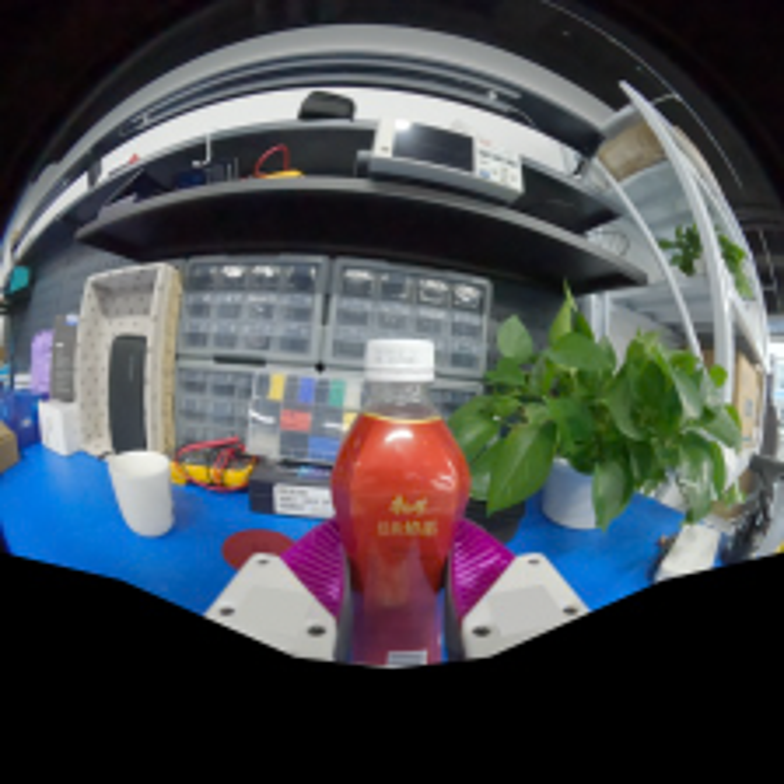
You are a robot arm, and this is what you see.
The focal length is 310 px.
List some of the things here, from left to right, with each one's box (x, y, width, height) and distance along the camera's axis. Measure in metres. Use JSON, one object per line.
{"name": "clear plastic drawer cabinet", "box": [175, 360, 81, 88], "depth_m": 0.476}
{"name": "clear plastic drawer cabinet", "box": [178, 256, 151, 108], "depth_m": 0.460}
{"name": "red round coaster", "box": [220, 528, 74, 42], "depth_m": 0.275}
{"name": "black box", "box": [248, 458, 84, 60], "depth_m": 0.366}
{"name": "clear plastic drawer cabinet", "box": [322, 259, 172, 119], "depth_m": 0.488}

